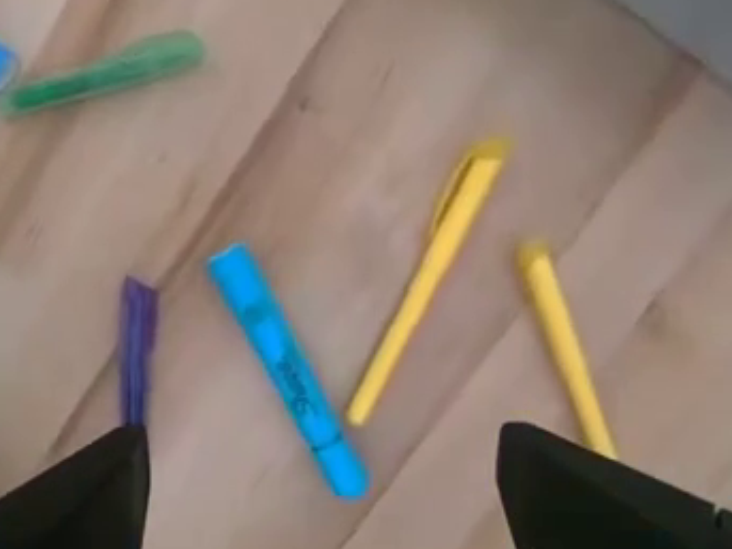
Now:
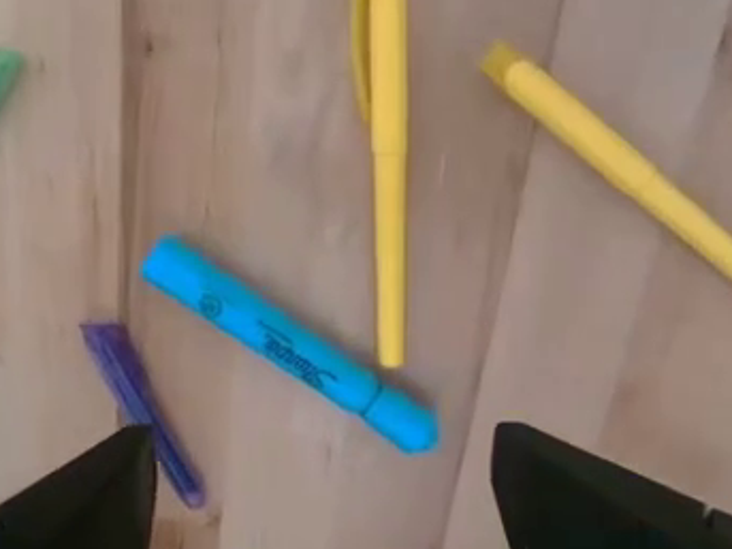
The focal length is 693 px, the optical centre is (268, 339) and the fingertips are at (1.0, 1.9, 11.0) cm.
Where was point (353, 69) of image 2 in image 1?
[437, 202]
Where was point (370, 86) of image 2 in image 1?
[443, 219]
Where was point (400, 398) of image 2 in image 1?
[349, 449]
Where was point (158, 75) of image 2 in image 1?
[298, 129]
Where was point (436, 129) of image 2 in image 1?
[467, 270]
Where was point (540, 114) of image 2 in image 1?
[537, 294]
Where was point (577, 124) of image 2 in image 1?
[556, 311]
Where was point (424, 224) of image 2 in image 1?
[427, 329]
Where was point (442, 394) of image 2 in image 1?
[378, 459]
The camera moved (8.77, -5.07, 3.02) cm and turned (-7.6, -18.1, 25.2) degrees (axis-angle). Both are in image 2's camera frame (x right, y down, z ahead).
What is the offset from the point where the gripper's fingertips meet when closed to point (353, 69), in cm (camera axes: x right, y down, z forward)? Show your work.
In image 1: (437, 202)
Lens distortion: small
With the camera's turn undone = (437, 202) rotated by (7.6, 18.1, -25.2) degrees = (589, -42)
Shift in x = 589 - 353 = 236 px
Pixels from centre = 589 - 268 = 321 px
Depth = (focal length · move right - pixels from centre · move ahead) / shift = (693 · 8.77 - 321 · 3.02) / 236 = (6077.61 - 969.42) / 236 = 5108.19 / 236 = 21.6 cm
Right of the camera = (x - centre x) · depth / focal length = (353 - 268) · 21.6 / 693 = 2.6 cm
Down from the camera = (y - centre y) · depth / focal length = (69 - 339) · 21.6 / 693 = -8.4 cm
Offset = (right, down, depth) - fingertips = (2.6, -8.4, 21.6) - (1.0, 1.9, 11.0) = (1.6, -10.3, 10.6) cm
Is that point where the fingertips would close? no
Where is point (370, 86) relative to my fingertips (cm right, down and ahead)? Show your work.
In image 1: (443, 219)
Lens distortion: small
With the camera's turn undone = (443, 219) rotated by (7.6, 18.1, -25.2) degrees = (604, -27)
Shift in x = 604 - 370 = 234 px
Pixels from centre = 604 - 268 = 336 px
Depth = (focal length · move right - pixels from centre · move ahead) / shift = (693 · 8.77 - 336 · 3.02) / 234 = (6077.61 - 1014.72) / 234 = 5062.89 / 234 = 21.6 cm
Right of the camera = (x - centre x) · depth / focal length = (370 - 268) · 21.6 / 693 = 3.2 cm
Down from the camera = (y - centre y) · depth / focal length = (86 - 339) · 21.6 / 693 = -7.9 cm
Offset = (right, down, depth) - fingertips = (3.2, -7.9, 21.6) - (1.0, 1.9, 11.0) = (2.2, -9.8, 10.6) cm
Is that point where the fingertips would close? no
